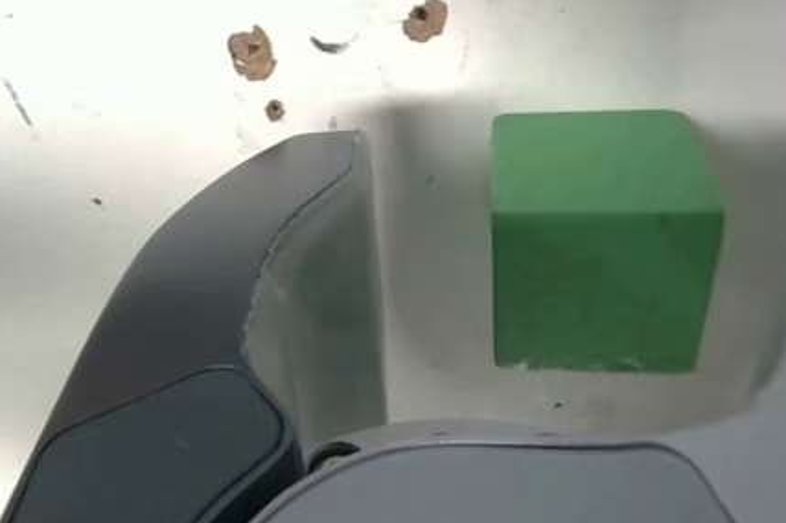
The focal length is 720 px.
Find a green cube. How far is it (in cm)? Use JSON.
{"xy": [606, 232], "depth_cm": 12.6}
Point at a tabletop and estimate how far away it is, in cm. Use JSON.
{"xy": [254, 52], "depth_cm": 16.2}
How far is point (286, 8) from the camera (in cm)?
15.5
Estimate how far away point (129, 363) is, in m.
0.078
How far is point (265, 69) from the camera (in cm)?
16.4
